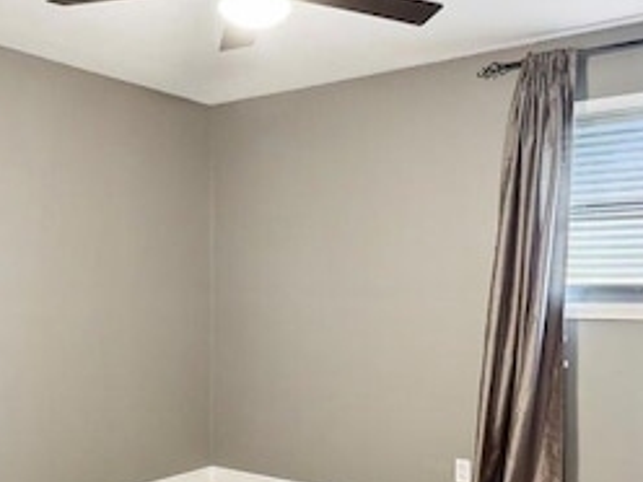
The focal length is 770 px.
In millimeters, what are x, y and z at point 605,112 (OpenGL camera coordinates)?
(1269, 566, -3623)

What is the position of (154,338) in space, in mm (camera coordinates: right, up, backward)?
(-1001, -583, -4451)

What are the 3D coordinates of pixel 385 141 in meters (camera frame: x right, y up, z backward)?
(0.33, 0.53, -4.25)

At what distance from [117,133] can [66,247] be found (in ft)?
2.44

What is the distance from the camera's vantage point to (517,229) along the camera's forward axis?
3.66 metres

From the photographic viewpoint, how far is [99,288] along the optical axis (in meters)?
4.14

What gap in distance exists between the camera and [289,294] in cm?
455

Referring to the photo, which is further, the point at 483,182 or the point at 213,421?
the point at 213,421

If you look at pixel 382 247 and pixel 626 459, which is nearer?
pixel 626 459

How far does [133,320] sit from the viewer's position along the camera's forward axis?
4.32 m

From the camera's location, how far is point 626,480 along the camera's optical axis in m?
3.43

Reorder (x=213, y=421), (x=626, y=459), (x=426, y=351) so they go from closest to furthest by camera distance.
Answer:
(x=626, y=459)
(x=426, y=351)
(x=213, y=421)

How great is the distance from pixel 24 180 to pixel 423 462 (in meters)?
2.51

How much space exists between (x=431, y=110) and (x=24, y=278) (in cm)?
226

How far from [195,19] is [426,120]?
4.44 feet

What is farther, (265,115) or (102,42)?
(265,115)

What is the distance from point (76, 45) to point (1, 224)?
0.94m

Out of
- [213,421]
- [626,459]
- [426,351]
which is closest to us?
[626,459]

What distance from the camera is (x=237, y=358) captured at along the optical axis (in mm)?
4733

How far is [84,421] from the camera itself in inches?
157

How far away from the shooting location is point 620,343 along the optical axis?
11.5 ft

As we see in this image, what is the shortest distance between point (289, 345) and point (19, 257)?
1.63 metres

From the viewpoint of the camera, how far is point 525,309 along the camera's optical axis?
357cm
